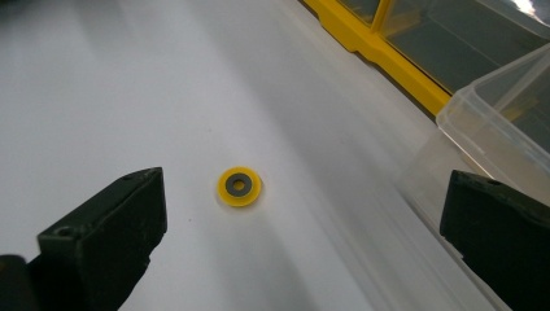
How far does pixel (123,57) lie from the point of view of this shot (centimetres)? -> 26.5 centimetres
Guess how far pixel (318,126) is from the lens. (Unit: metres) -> 0.228 metres
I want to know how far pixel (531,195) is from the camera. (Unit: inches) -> 3.9 inches
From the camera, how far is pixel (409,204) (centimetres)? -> 19.5 centimetres
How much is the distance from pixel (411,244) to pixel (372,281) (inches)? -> 1.4 inches
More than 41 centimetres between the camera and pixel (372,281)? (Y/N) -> N
